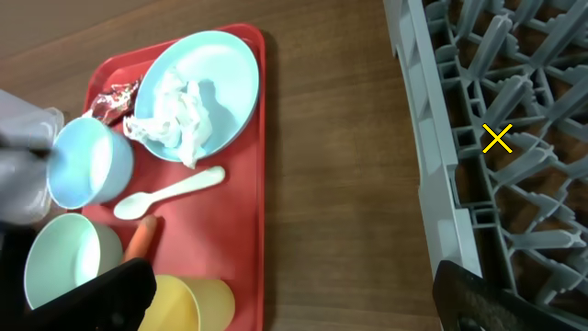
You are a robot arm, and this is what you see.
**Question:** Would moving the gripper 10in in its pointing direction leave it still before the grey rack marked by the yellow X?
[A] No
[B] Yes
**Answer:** [A] No

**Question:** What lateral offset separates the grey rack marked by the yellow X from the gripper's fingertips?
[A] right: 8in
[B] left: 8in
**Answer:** [A] right: 8in

